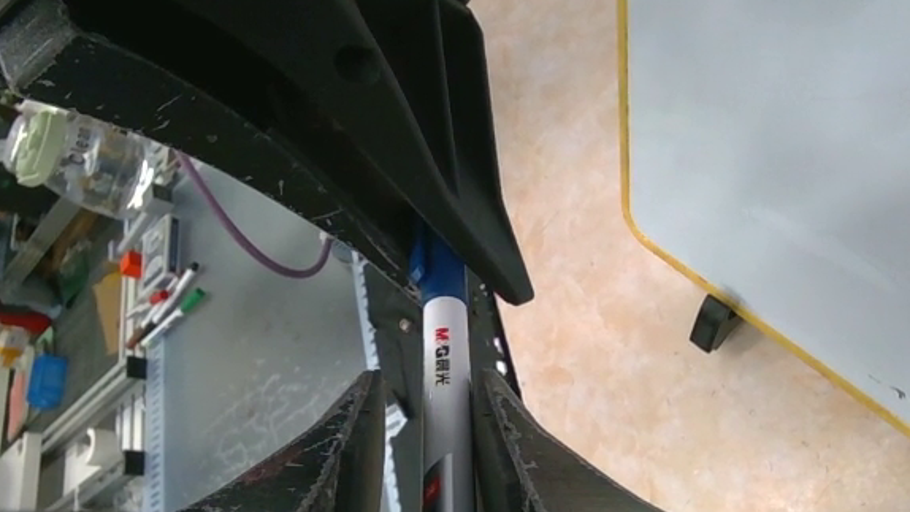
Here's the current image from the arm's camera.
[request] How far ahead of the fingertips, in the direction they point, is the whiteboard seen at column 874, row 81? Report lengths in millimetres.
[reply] approx. 106 mm
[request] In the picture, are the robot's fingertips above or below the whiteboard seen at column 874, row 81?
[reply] below
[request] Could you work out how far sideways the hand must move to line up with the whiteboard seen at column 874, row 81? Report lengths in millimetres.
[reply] right: 138 mm
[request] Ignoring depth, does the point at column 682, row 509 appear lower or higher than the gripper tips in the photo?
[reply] lower
